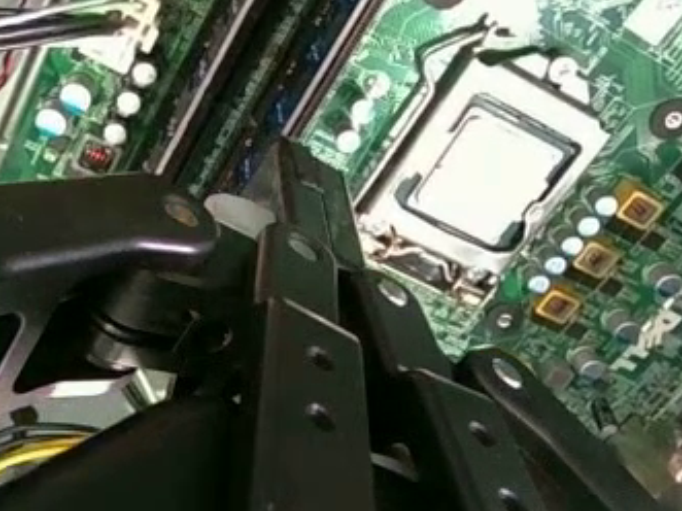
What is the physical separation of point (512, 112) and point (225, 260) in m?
0.126

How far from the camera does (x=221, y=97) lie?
20.7cm

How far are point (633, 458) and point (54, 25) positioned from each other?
234 millimetres

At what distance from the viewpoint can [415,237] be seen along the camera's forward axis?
0.238 meters

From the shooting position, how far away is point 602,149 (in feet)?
0.773

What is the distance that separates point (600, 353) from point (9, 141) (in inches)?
7.65

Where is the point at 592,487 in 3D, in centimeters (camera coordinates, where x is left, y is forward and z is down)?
(-3.2, 11.0, 3.0)

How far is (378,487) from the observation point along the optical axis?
92mm

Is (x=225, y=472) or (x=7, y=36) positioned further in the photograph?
(x=7, y=36)

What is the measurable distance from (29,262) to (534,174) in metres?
0.168

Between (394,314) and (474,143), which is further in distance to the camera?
(474,143)

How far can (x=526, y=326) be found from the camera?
266 millimetres

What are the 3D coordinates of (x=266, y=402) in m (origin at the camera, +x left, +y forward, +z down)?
(0.008, 0.082, 0.015)

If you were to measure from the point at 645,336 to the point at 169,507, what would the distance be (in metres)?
0.229

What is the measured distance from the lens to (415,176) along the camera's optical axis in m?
0.228

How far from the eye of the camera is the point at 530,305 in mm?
260

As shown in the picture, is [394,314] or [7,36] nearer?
[394,314]

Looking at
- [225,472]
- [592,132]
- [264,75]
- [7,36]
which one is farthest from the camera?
[592,132]

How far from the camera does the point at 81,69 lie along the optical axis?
0.668ft

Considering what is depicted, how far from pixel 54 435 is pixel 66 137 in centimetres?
8.5

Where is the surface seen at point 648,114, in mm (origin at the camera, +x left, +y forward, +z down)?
(-82, 232, -38)

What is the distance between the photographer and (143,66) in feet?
0.638

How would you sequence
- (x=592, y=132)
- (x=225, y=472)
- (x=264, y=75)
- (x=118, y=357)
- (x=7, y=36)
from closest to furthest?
(x=225, y=472)
(x=118, y=357)
(x=7, y=36)
(x=264, y=75)
(x=592, y=132)
